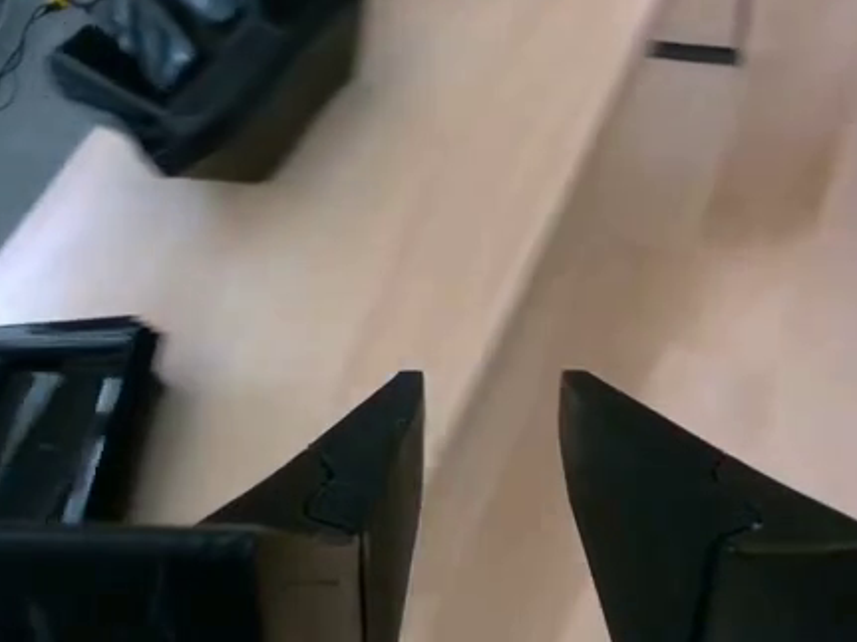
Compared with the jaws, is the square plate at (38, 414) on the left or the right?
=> Going by the photo, left.
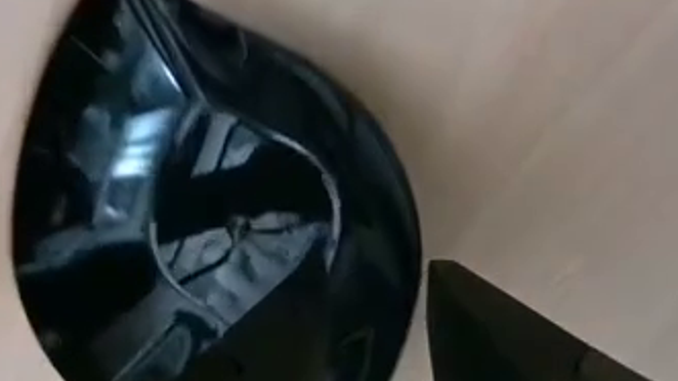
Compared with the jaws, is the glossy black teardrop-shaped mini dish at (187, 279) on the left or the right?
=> Going by the photo, left.
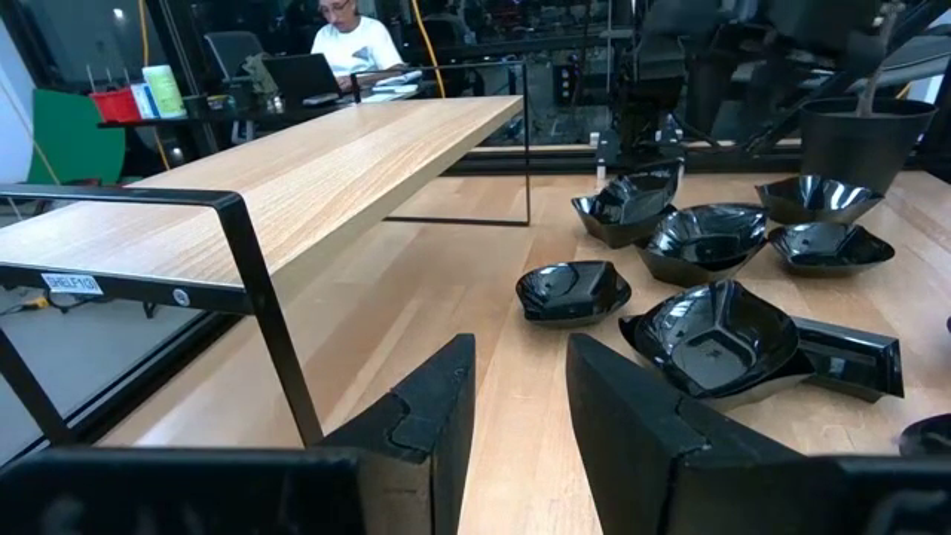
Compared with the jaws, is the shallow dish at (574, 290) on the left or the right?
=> Going by the photo, right.
